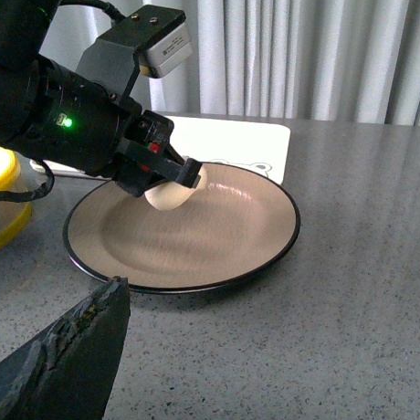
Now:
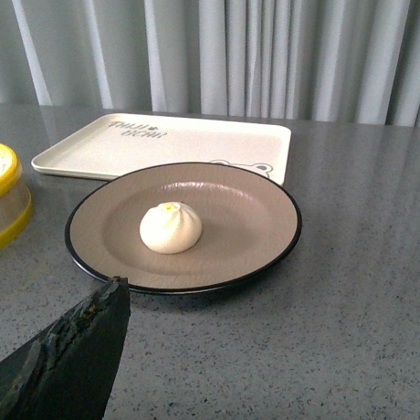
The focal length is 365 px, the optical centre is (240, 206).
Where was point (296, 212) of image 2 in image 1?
[294, 211]
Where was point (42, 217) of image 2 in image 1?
[40, 217]
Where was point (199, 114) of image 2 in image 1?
[198, 113]
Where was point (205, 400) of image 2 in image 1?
[203, 399]
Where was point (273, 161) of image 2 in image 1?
[272, 160]
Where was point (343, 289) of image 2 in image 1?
[342, 288]
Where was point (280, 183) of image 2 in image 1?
[279, 182]
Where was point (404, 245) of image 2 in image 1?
[403, 244]
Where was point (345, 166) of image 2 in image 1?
[344, 165]
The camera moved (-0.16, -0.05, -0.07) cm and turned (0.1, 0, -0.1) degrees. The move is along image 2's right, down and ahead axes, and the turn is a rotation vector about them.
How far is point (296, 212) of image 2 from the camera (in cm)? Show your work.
Same point in image 1: (294, 211)
Lens distortion: small
Without the rotation = (294, 211) rotated by (-0.1, 0, 0.1) degrees = (294, 212)
Shift in x = 294 − 296 = -2 px, too small to triangulate
Depth ≈ 35.7 cm
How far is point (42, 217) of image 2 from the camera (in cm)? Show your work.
Same point in image 1: (40, 217)
Lens distortion: small
Without the rotation = (40, 217) rotated by (-0.1, 0, 0.1) degrees = (40, 217)
Shift in x = 40 − 42 = -2 px, too small to triangulate
Depth ≈ 42.7 cm
